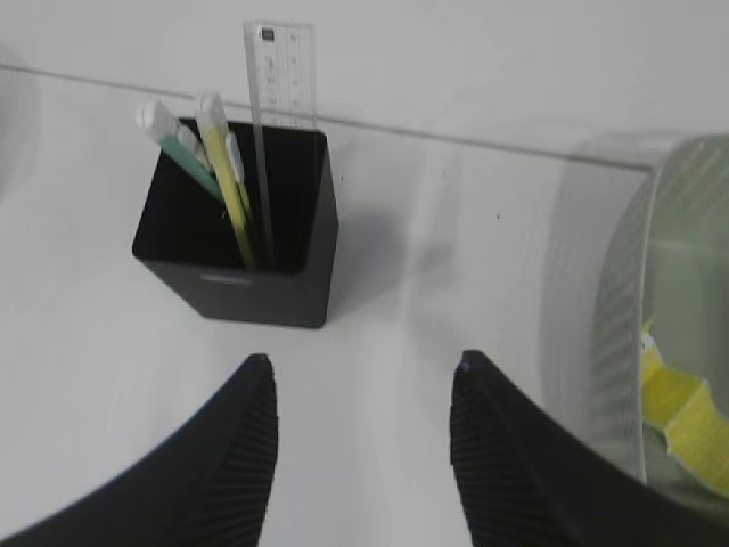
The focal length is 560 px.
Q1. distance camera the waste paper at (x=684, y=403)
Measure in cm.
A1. 28.5 centimetres.

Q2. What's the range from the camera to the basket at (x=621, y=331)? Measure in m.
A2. 0.248 metres.

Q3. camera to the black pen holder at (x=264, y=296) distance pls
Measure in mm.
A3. 259 millimetres.

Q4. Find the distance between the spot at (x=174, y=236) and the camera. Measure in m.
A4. 0.261 metres.

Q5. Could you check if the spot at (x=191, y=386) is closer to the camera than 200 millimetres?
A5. No.

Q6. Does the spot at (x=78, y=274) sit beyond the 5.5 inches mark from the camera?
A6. Yes.

